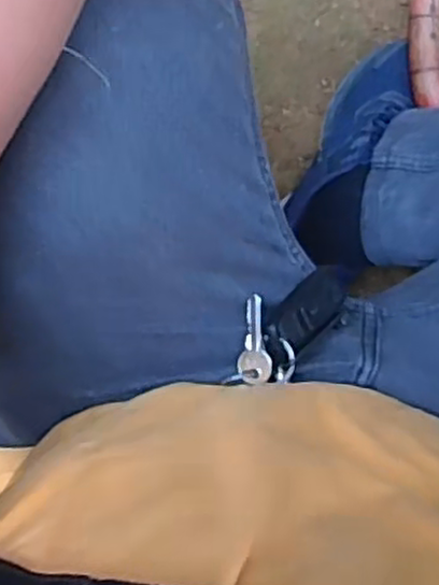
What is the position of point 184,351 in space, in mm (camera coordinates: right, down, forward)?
(-20, 33, 445)

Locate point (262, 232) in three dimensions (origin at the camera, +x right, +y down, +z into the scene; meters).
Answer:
(0.025, -0.035, 0.442)

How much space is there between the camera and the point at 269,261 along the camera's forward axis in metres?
0.454

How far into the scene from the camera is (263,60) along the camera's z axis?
2.468 ft

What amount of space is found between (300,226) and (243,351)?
0.240 meters

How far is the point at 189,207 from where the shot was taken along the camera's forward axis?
393mm

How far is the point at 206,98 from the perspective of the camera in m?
0.376

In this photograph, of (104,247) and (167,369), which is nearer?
(104,247)

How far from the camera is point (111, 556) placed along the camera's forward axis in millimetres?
261

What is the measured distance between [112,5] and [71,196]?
0.296 feet

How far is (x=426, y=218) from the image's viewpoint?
23.50 inches

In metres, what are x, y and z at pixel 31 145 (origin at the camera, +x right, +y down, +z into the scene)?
(-0.085, -0.067, 0.351)

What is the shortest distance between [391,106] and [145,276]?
380 millimetres

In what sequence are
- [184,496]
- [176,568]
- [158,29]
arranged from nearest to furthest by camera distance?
[176,568] < [184,496] < [158,29]

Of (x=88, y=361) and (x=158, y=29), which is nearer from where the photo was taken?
(x=158, y=29)

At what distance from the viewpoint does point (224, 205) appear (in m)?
0.409

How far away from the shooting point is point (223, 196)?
16.02 inches

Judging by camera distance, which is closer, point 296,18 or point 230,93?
point 230,93

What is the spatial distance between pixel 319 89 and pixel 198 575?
59.7 cm

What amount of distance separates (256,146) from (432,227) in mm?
225

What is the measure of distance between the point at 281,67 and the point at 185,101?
0.416 m

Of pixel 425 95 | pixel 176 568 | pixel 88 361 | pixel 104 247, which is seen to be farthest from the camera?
pixel 425 95

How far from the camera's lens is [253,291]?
1.468 feet
